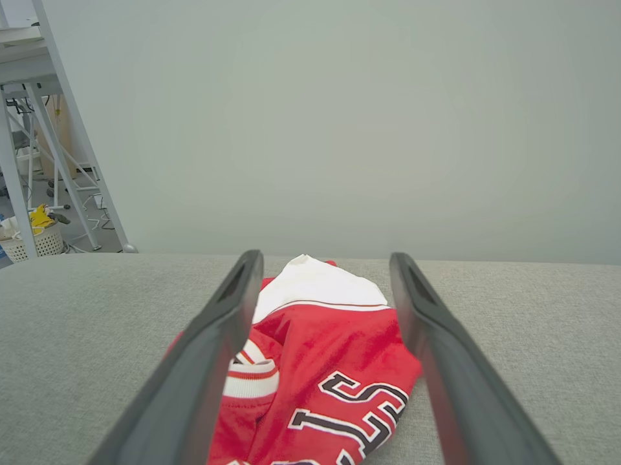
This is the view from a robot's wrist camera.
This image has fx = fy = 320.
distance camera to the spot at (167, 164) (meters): 0.710
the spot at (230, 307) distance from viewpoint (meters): 0.084
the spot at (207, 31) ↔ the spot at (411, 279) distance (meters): 0.634
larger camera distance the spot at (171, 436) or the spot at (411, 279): spot at (411, 279)
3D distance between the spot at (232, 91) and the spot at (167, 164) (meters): 0.236
